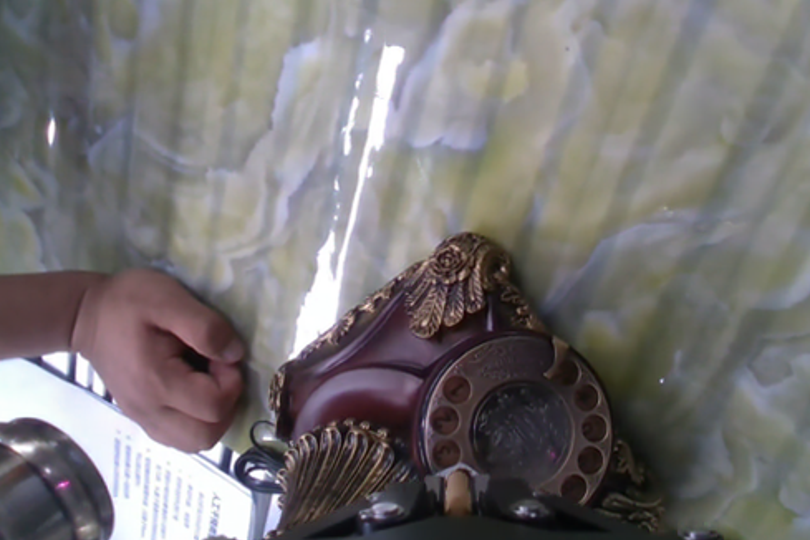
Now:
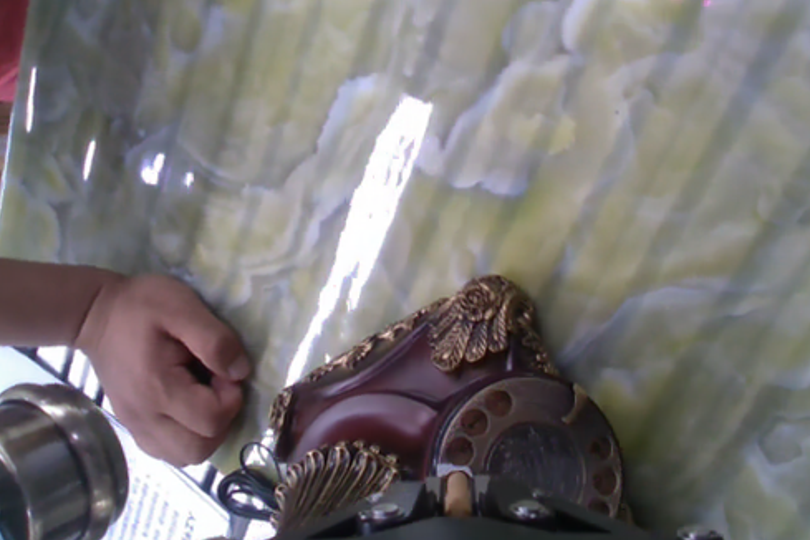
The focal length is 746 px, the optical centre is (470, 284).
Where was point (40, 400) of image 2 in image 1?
[9, 439]
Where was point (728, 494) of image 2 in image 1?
[724, 421]
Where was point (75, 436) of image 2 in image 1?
[47, 470]
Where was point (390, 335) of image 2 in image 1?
[369, 306]
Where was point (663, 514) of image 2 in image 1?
[661, 444]
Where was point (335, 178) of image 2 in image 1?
[295, 152]
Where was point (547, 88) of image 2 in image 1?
[493, 32]
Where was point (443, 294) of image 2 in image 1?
[417, 258]
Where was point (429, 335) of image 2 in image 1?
[406, 304]
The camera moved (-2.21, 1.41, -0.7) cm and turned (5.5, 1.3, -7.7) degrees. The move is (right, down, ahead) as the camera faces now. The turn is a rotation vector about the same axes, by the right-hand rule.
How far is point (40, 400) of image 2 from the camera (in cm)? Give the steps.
Same point in image 1: (9, 439)
Lens distortion: small
With the camera's turn undone = (9, 439) rotated by (-5.5, -1.3, 7.7) degrees = (-47, 451)
Disparity in x = -47 − 40 = -87 px
Pixels from centre = -47 − 470 = -517 px
Depth = (focal length × move right − pixels from centre × move ahead) / disparity = (746 × (-2.21) − (-517) × (-0.7)) / (-87) = (-1648.66 − 361.9) / (-87) = -2010.56 / (-87) = 23.1 cm
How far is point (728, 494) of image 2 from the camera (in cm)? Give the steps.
Same point in image 1: (724, 421)
Lens distortion: small
With the camera's turn undone = (724, 421) rotated by (-5.5, -1.3, 7.7) degrees = (686, 528)
Disparity in x = 686 − 728 = -42 px
Pixels from centre = 686 − 470 = 216 px
Depth = (focal length × move right − pixels from centre × move ahead) / disparity = (746 × (-2.21) − 216 × (-0.7)) / (-42) = (-1648.66 − (-151.2)) / (-42) = -1497.46 / (-42) = 35.7 cm
